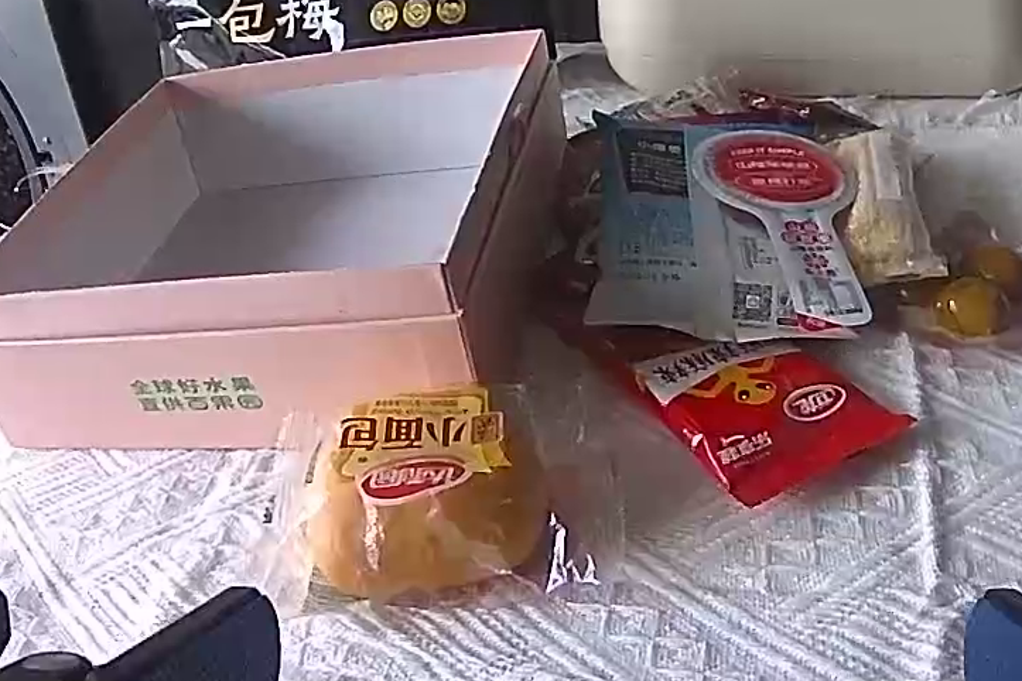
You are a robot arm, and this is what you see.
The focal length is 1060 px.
To move the wrapped yellow bun at (420,506) onto the spot of the red packet at (769,417) by the shortest path, which way does it go in the image, left or right?
Right.
If a person looks straight into the lens, is the wrapped yellow bun at (420,506) on their right side relative to the red packet at (769,417)?
Yes.
Which half of the picture (left or right) would you mask so that the blue-and-white packet at (717,226) stays visible?
Left.
